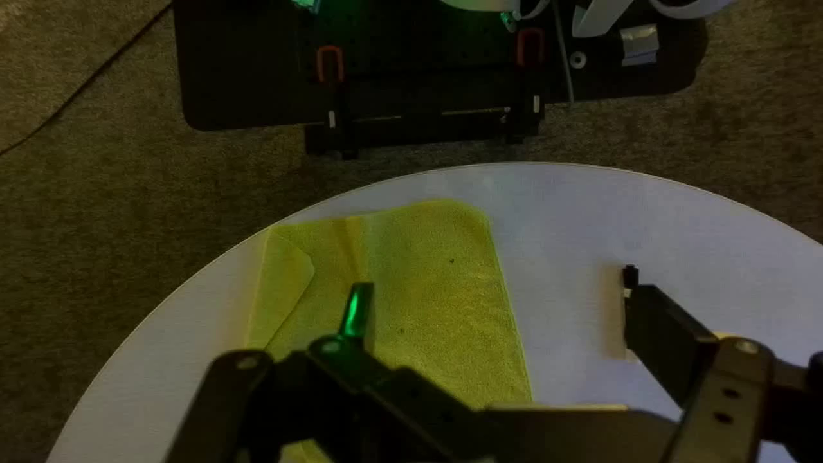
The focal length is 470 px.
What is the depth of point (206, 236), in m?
1.330
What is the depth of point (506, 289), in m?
0.588
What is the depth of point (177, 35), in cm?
58.4
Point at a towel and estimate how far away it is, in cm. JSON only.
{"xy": [415, 248], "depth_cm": 58.6}
